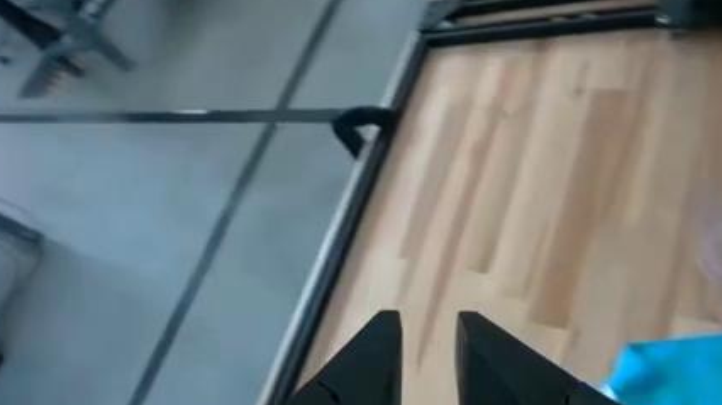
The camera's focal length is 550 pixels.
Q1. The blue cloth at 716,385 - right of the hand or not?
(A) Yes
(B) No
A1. A

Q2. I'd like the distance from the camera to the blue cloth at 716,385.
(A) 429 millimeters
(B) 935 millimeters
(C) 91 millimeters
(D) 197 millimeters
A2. A

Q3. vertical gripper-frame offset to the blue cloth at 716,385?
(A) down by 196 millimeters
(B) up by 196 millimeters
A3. A

